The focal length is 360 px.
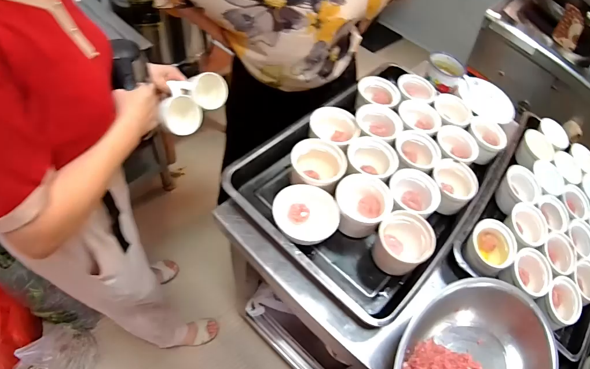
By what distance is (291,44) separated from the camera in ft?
2.438

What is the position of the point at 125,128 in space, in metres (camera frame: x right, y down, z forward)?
(-0.242, -0.076, 0.465)

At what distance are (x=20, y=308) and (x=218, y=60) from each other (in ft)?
4.320

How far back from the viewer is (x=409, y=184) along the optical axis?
2.156ft

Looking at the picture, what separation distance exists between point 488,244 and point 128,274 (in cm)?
69.8

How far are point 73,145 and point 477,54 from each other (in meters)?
1.731

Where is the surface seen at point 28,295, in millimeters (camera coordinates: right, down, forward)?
(-881, 412, 919)

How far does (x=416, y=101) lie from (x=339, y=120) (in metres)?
0.202

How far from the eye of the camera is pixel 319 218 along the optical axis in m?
0.612

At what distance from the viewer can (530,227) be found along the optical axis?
606 mm

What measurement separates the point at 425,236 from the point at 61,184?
53.8 cm

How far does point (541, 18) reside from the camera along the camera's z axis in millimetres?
1335

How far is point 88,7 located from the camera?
1.172 meters

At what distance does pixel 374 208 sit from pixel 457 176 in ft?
0.638

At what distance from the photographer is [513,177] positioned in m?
0.657

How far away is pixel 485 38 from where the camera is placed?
1426mm

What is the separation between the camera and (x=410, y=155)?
712mm

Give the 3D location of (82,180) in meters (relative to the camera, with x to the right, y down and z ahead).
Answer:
(-0.263, 0.001, 0.389)

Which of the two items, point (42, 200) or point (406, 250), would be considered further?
point (406, 250)
